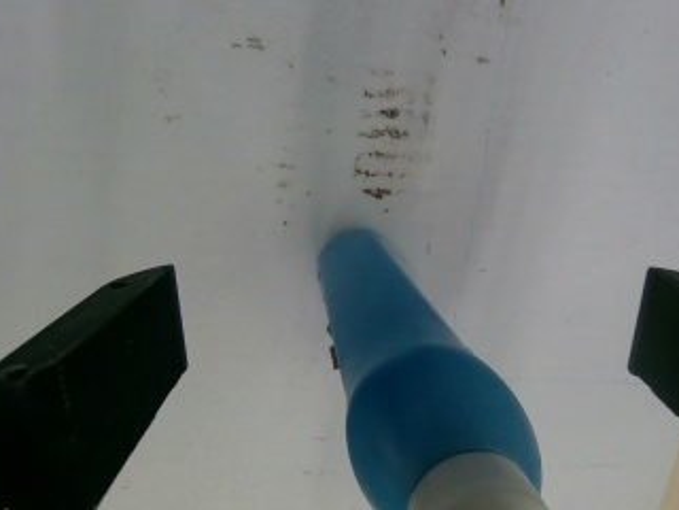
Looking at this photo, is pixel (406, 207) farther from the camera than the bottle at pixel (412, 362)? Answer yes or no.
Yes
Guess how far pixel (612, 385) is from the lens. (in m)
0.321
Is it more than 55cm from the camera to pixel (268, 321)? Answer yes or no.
No
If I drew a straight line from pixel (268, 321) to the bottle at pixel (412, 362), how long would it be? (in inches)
6.6
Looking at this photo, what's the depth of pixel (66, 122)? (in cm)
24.2
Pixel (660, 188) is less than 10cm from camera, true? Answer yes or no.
No
